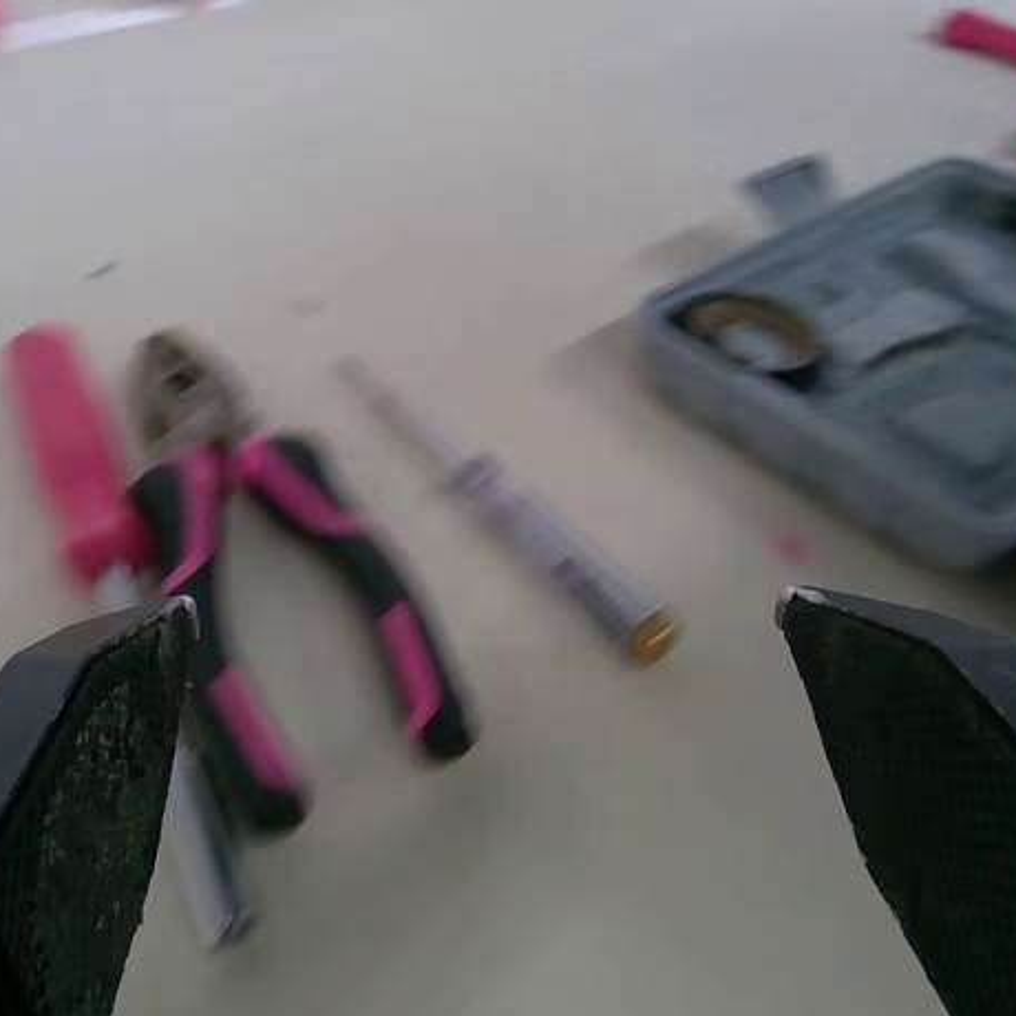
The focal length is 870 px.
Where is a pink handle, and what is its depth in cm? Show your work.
Pixel: (58, 407)
Opposite edges: (35, 464), (109, 440)
Span in pixels = sqrt((109 - 35)**2 + (464 - 440)**2) = 78 px
True span ~ 2.0 cm
Depth = focal length * true span / span in pixels = 870 * 2.0 / 78 = 22.3 cm
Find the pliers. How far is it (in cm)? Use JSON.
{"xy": [204, 436], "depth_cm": 23.6}
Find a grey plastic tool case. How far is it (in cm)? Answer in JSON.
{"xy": [950, 420], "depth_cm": 26.5}
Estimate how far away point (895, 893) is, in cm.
8.1
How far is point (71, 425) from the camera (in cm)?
24.1
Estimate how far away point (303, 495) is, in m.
0.222
